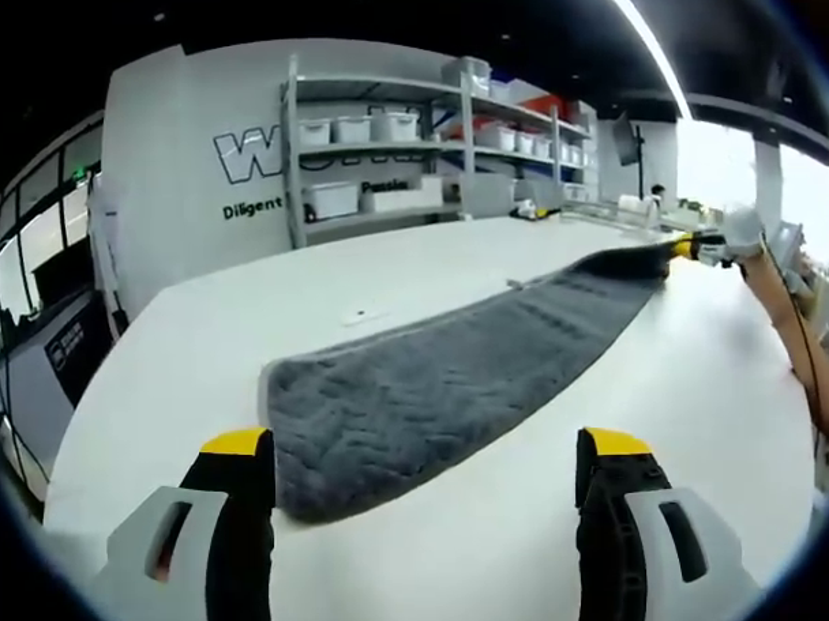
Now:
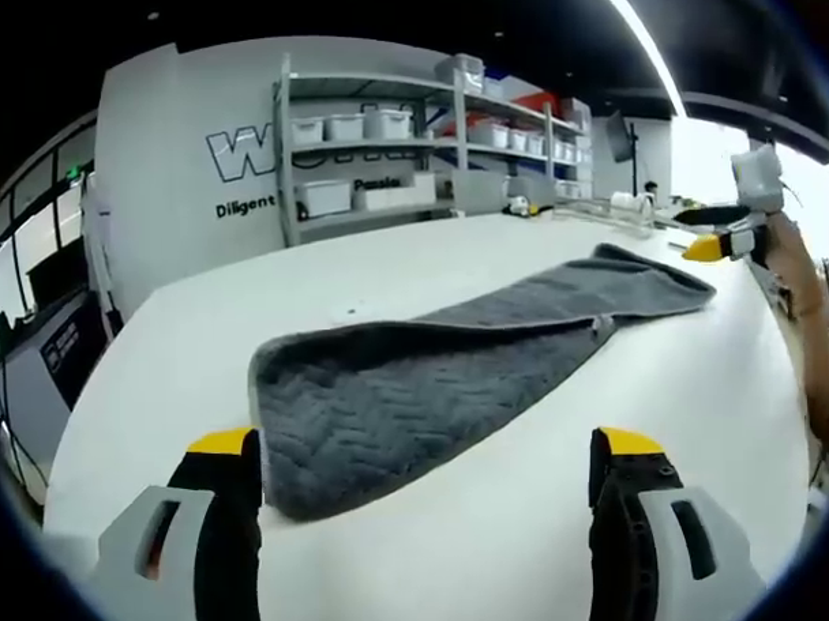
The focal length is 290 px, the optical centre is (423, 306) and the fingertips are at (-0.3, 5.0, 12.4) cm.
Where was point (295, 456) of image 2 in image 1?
[304, 458]
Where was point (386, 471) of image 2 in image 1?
[396, 473]
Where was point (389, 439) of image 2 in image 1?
[399, 440]
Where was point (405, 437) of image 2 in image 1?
[415, 439]
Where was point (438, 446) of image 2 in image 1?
[449, 447]
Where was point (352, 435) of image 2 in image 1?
[362, 436]
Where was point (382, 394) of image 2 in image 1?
[392, 395]
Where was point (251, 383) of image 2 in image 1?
[262, 384]
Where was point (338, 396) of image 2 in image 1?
[348, 398]
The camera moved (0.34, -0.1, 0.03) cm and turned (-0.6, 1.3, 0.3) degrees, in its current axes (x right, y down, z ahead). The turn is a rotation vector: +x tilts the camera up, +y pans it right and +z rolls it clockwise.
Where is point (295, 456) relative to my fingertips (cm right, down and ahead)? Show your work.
Match in image 1: (304, 458)
Lens distortion: too large to triangulate
Depth by eye ≈ 14.4 cm
Right of the camera ≈ -7.6 cm
Down from the camera ≈ 9.0 cm
Offset = (right, down, depth) - fingertips = (-7.6, 9.0, 14.4) - (-0.3, 5.0, 12.4) = (-7.3, 4.0, 2.0) cm
Between the fingers? no
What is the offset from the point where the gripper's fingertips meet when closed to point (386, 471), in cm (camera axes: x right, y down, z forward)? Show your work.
Match in image 1: (396, 473)
Lens distortion: too large to triangulate
Depth by eye ≈ 15.3 cm
Right of the camera ≈ -2.2 cm
Down from the camera ≈ 9.9 cm
Offset = (right, down, depth) - fingertips = (-2.2, 9.9, 15.3) - (-0.3, 5.0, 12.4) = (-1.9, 4.9, 2.9) cm
Between the fingers? no
